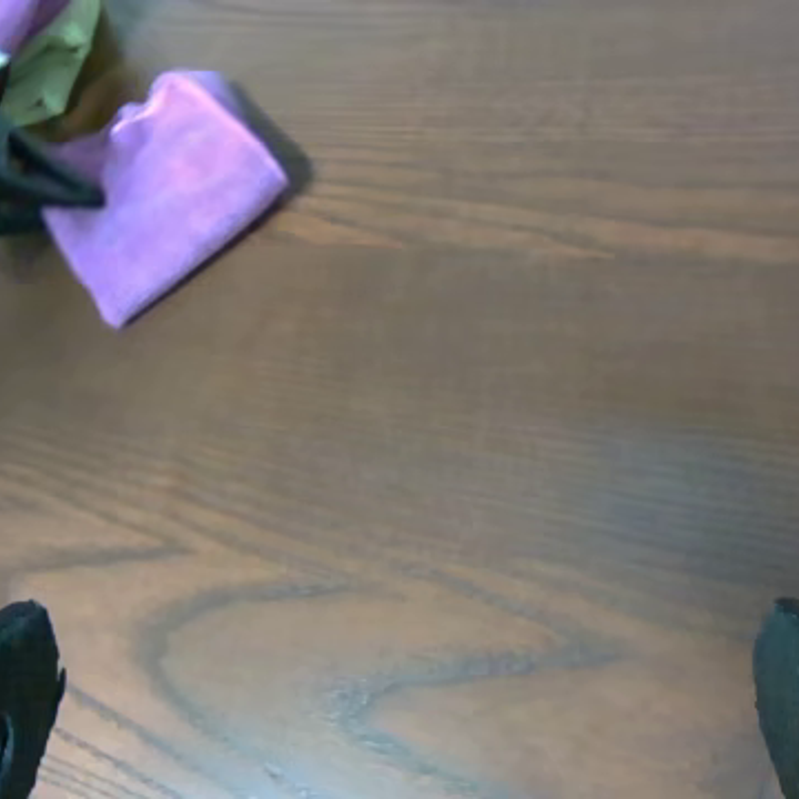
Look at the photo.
how far left-right is the purple cloth located at (191,178) relative to the hand
Answer: left: 119mm
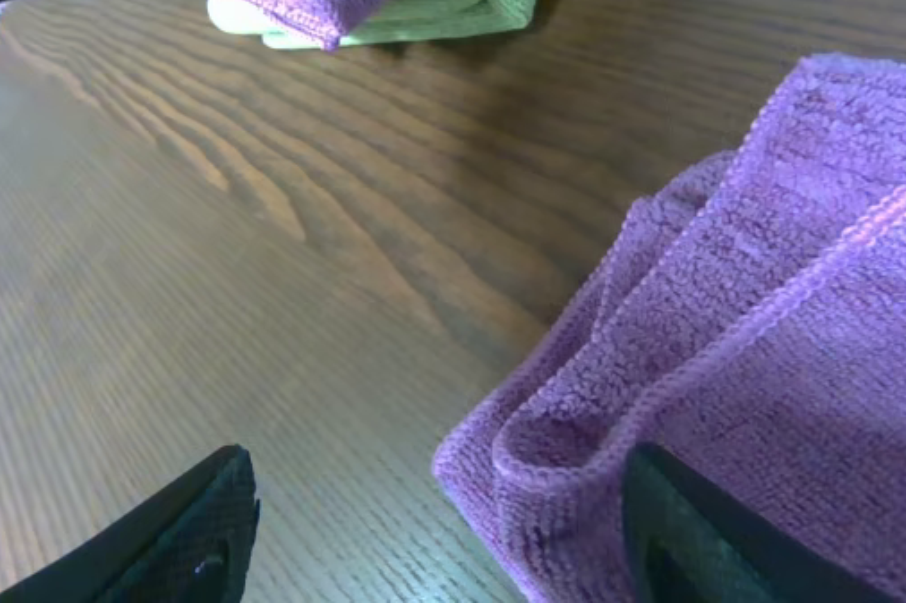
how far left-right is the purple cloth located at (776,340) relative to the hand
Answer: right: 65mm
